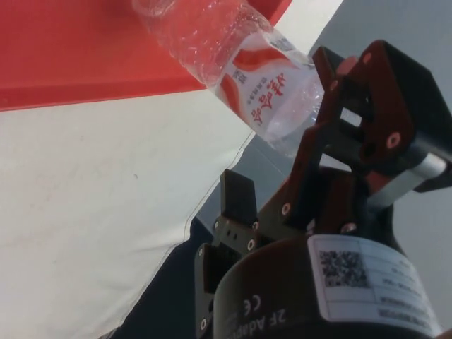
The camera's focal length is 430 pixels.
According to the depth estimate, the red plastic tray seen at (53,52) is 32 cm from the camera.
